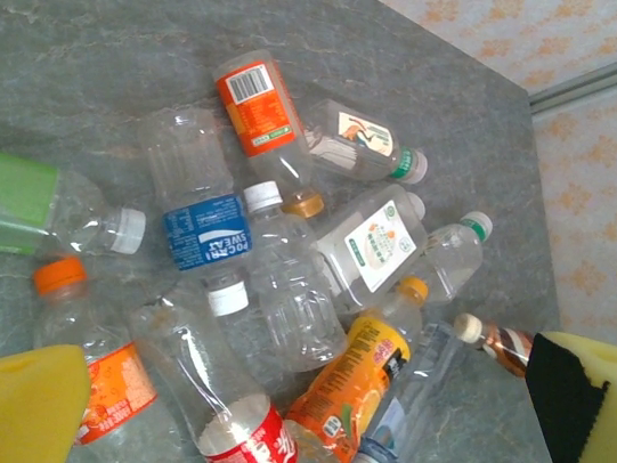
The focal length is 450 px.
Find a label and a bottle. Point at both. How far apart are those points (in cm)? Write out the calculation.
Label: at (380, 245), depth ≈ 45.0 cm
Bottle: at (5, 203), depth ≈ 26.0 cm
Offset in the image plane ≈ 25.7 cm
Depth offset = 45.0 − 26.0 = 19.0 cm
Straight-line distance = √(offset in the image plane² + depth offset²) = √(25.7² + 19.0²) = 32.0 cm
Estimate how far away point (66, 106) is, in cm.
34.9
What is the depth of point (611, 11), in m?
0.648
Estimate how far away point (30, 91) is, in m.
0.335
